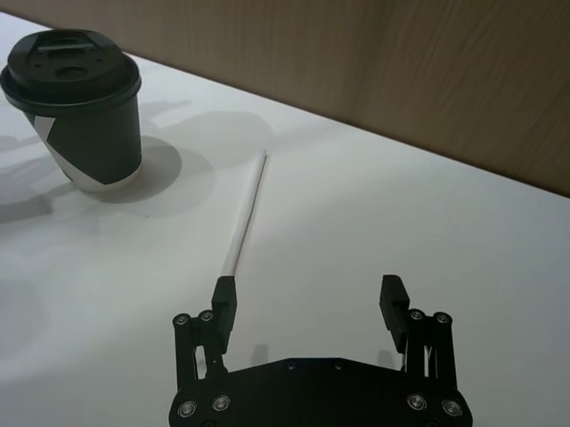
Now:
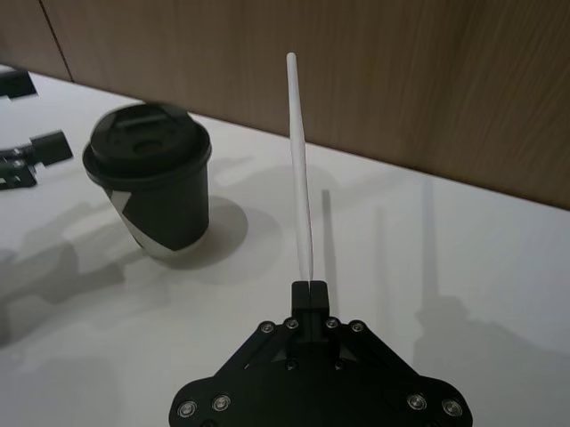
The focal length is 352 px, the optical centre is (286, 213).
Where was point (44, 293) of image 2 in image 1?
out of view
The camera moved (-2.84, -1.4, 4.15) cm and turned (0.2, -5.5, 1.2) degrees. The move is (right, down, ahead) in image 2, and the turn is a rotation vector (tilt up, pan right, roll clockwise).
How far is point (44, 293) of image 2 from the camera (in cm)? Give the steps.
Match in image 1: out of view, so can't triangulate
Depth by eye ≈ 24.4 cm
